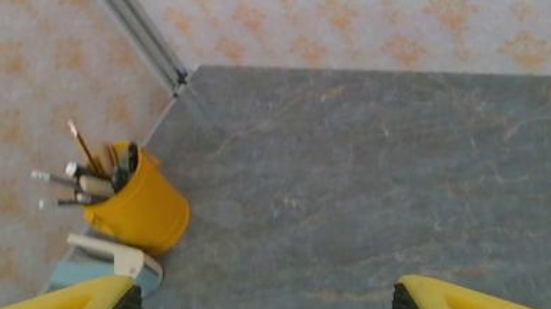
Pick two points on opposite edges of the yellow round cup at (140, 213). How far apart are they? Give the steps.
Physical size ≈ 8.9 cm
Opposite edges: (116, 239), (169, 183)
Size in the image = √((169 - 116)² + (239 - 183)²) = 77 px
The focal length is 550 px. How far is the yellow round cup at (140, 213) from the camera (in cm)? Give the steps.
Distance = focal length × physical size / size in the image = 550 × 8.9 / 77 = 63.6 cm
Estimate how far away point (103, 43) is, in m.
0.86
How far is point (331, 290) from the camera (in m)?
0.54
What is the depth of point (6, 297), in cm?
74.8
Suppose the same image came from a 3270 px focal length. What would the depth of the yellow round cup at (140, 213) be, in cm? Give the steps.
Distance = focal length × physical size / size in the image = 3270 × 8.9 / 77 = 378.0 cm
